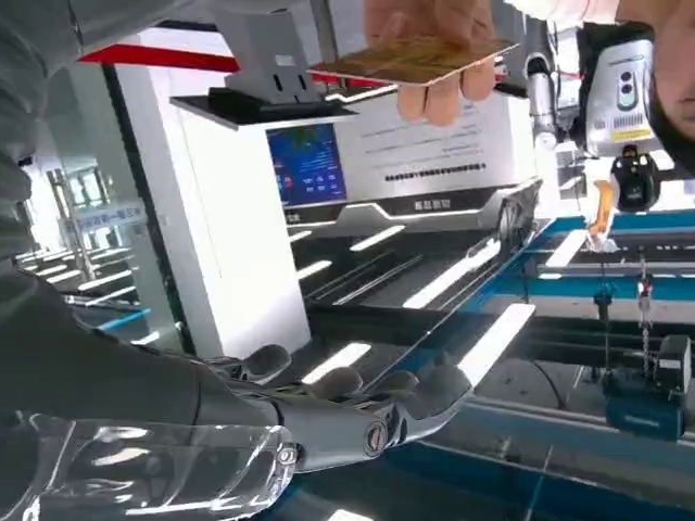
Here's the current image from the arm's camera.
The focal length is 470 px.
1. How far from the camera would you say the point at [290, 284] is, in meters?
4.299 m
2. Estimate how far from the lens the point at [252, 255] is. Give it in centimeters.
393.7 cm
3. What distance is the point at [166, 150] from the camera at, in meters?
3.369 m
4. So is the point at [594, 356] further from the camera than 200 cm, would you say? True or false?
true
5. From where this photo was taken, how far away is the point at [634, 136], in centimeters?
164.5 cm
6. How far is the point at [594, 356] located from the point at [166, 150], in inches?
131.0 in
